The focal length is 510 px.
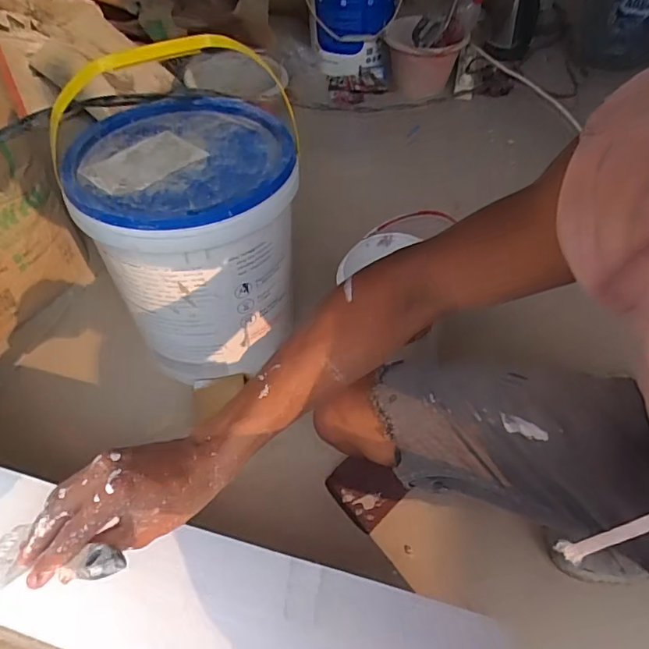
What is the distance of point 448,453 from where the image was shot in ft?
1.802

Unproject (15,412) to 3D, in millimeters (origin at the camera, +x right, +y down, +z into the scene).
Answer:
(-490, 139, 805)

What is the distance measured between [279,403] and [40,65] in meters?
1.269

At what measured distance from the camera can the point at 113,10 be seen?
1.467 metres

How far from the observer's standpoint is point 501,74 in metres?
1.680

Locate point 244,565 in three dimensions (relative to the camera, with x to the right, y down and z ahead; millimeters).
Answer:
(-78, 234, 495)

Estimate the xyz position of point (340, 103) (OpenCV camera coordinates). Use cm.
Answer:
(5.0, -68.9, 158.6)

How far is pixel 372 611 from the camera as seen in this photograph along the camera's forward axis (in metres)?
0.471

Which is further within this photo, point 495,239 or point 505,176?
point 505,176

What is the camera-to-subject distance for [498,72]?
1.681 metres

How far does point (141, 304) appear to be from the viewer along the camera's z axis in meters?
0.724

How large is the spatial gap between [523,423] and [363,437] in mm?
179

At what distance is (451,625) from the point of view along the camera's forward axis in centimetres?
46.6

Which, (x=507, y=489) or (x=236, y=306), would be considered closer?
(x=507, y=489)

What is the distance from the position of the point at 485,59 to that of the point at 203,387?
58.67 inches

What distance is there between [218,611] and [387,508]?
1.044 ft

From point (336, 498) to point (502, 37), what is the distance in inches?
68.49

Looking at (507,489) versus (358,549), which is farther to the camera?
(358,549)

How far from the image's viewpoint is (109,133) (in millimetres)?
731

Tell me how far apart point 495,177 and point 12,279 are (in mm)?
1188

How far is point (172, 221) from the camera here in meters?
0.587

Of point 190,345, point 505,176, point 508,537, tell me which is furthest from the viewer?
point 505,176

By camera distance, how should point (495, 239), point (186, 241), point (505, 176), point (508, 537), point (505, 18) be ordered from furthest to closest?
1. point (505, 18)
2. point (505, 176)
3. point (508, 537)
4. point (186, 241)
5. point (495, 239)
